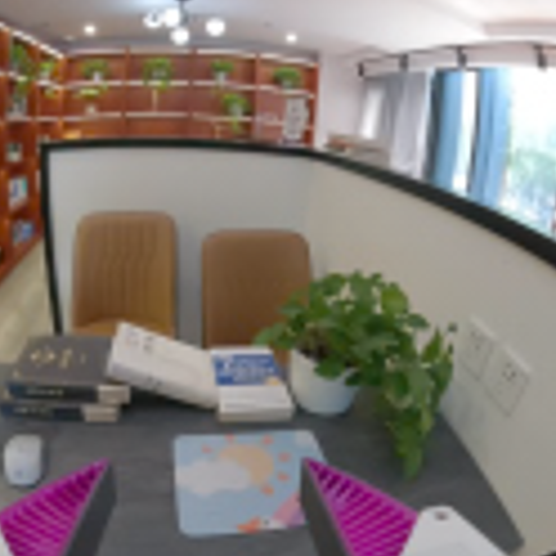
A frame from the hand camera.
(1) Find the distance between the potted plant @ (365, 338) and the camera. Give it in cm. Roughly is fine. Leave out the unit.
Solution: 62
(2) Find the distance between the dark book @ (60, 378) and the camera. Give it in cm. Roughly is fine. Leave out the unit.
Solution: 61
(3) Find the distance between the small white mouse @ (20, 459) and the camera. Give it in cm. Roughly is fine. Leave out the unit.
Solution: 45
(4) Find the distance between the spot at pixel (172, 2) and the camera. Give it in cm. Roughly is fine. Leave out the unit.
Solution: 257
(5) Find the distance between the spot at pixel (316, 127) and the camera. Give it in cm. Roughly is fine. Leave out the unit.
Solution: 461
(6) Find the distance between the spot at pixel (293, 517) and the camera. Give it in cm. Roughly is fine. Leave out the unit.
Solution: 50
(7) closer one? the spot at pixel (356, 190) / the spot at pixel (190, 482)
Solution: spot at pixel (190, 482)
